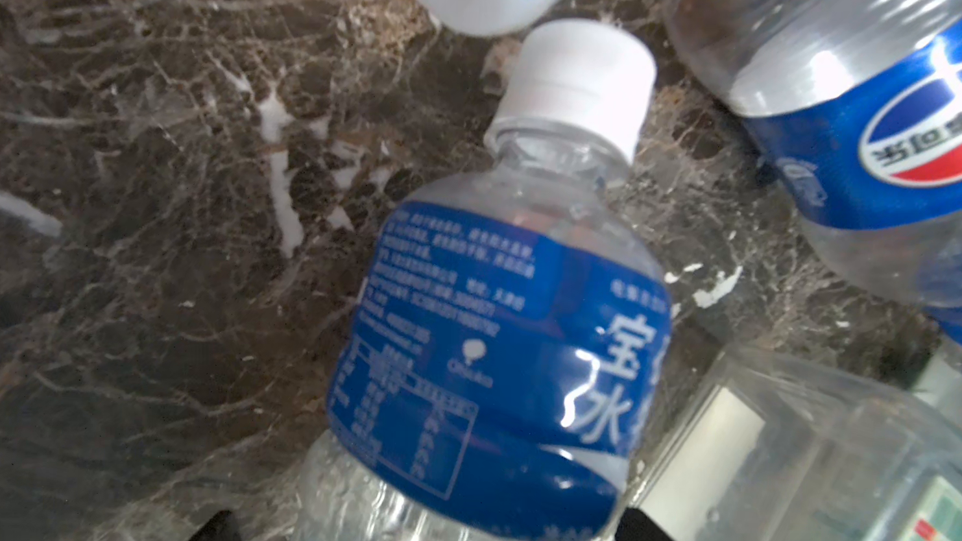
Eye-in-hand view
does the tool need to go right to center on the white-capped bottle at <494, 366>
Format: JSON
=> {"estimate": true}
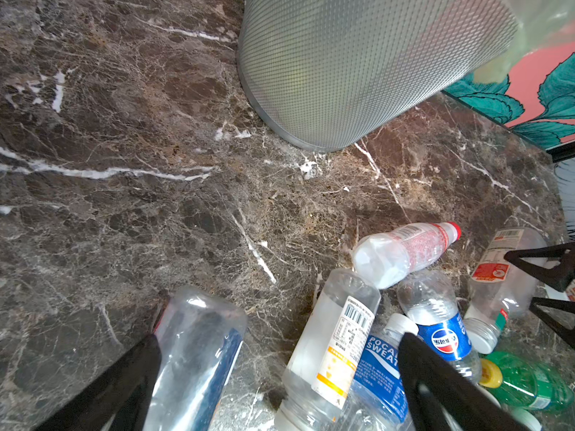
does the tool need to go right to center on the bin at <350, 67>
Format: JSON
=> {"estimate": true}
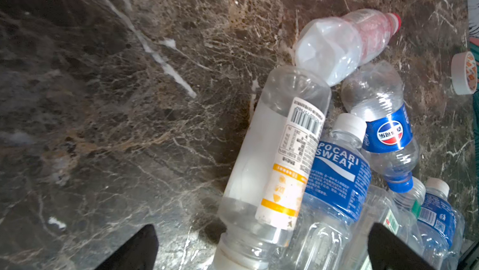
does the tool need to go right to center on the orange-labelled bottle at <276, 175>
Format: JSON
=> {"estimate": true}
